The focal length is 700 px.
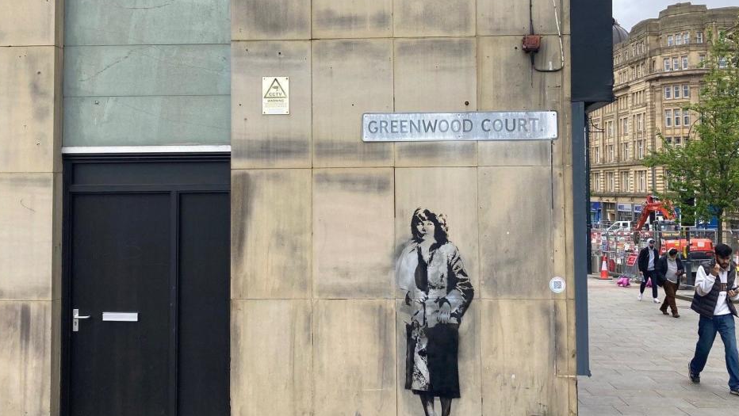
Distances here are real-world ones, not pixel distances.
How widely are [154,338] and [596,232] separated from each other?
30.5 m

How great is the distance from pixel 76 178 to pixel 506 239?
14.1 ft

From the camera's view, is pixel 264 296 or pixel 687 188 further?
pixel 687 188

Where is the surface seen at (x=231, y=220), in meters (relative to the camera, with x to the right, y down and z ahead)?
(-1.32, 0.12, 6.71)

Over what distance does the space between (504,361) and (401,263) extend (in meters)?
1.31

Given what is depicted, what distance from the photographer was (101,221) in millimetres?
7048

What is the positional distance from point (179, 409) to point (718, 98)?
22.7 m

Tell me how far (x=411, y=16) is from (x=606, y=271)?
2485 cm

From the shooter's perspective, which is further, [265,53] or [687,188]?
[687,188]

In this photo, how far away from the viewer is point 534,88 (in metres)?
6.54

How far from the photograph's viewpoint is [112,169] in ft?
23.1

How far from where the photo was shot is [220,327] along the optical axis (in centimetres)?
694

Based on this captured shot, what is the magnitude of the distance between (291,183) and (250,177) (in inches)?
15.4

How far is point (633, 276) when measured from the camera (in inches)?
1071

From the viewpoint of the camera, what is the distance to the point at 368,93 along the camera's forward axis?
666cm

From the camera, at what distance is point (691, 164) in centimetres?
2349

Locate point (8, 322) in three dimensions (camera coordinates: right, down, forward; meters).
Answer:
(-3.46, 1.09, 6.79)

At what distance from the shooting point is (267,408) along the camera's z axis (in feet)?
21.6

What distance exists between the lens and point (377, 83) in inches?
262

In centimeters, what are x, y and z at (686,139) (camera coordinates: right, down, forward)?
(1147, -250, 2509)
